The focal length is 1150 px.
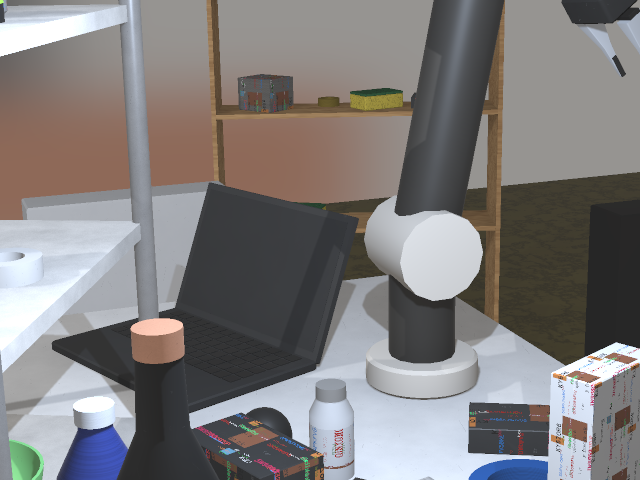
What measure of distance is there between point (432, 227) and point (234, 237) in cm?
37.8

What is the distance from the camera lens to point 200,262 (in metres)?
1.600

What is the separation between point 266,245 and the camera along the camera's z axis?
1509 mm

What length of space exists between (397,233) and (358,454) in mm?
256

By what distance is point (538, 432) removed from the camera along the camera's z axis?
1159 mm

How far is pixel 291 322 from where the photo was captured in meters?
1.447

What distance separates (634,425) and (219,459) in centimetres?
35.5

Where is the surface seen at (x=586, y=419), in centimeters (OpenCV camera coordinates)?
(21.1, 14.2, 90.9)

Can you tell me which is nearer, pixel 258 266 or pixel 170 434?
pixel 170 434

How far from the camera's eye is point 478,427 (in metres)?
1.170

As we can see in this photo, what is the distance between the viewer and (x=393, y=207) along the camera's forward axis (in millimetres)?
1333

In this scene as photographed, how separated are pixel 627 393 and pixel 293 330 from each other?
0.580 meters

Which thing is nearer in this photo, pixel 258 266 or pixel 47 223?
pixel 47 223

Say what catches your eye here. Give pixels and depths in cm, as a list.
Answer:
- laptop [242, 298]: 152.2 cm

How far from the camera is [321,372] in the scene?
4.596 feet

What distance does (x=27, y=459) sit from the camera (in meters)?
1.046

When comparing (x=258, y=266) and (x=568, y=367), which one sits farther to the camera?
(x=258, y=266)

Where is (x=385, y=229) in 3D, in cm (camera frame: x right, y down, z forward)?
(7.5, -1.2, 131.2)
